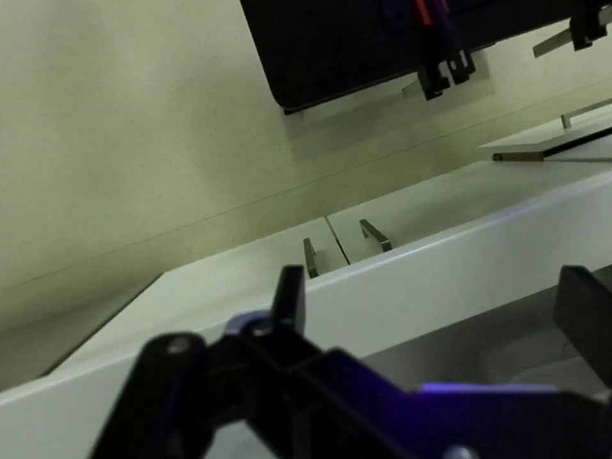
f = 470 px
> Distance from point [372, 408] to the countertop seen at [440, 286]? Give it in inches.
19.3 inches
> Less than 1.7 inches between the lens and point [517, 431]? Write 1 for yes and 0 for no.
0
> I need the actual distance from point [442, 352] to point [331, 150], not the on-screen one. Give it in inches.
34.2 inches
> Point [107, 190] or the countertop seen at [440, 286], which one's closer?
The countertop seen at [440, 286]
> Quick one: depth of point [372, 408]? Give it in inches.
3.2 inches
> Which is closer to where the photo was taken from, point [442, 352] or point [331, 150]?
Point [442, 352]
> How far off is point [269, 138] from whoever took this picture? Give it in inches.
56.8 inches
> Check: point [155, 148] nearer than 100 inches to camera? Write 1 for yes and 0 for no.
1
